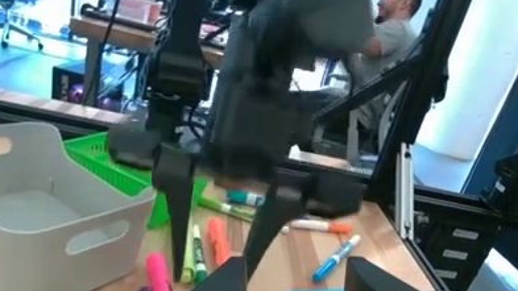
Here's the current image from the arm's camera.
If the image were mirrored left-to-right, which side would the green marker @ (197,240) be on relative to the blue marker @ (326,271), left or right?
Right.
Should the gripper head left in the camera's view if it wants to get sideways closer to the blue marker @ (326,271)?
No.
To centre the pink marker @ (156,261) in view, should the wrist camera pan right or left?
Left.
